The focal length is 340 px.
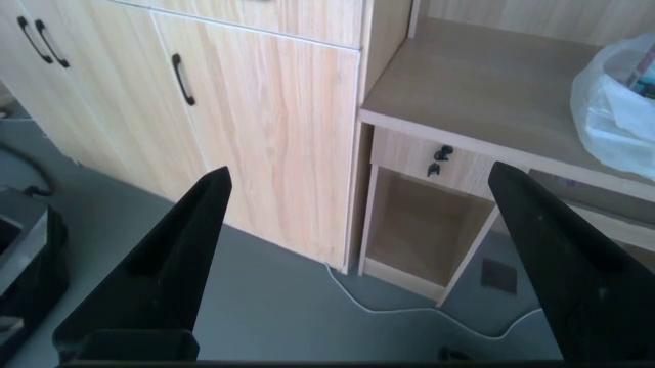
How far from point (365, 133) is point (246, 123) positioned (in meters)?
0.249

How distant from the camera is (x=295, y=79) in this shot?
573mm

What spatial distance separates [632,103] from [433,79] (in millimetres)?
290

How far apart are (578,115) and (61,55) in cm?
105.1

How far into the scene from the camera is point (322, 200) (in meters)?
0.774

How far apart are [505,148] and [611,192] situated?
0.214 meters

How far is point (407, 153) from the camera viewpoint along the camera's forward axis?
23.67 inches

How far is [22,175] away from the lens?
1.194 m

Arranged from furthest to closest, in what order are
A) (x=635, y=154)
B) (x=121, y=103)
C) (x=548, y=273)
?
(x=121, y=103) → (x=635, y=154) → (x=548, y=273)

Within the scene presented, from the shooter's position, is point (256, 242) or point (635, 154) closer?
point (635, 154)

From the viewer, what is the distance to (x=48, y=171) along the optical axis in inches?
47.38

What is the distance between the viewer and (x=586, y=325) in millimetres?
80

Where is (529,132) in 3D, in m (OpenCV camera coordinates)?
(0.326, -0.091, 0.531)

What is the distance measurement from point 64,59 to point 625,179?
1.120 m

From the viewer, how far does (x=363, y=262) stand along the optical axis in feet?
3.114

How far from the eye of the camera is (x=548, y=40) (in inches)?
28.06

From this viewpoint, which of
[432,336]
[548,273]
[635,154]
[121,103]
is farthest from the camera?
[432,336]

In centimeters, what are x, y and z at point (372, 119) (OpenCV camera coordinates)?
(7.9, -11.9, 56.9)

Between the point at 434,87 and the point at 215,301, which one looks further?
the point at 215,301

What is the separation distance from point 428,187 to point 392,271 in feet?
1.013

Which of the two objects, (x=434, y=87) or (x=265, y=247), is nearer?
(x=434, y=87)

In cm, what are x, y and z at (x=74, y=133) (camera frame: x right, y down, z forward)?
(-77.2, -17.3, 102.9)

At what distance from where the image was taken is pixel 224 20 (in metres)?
0.549
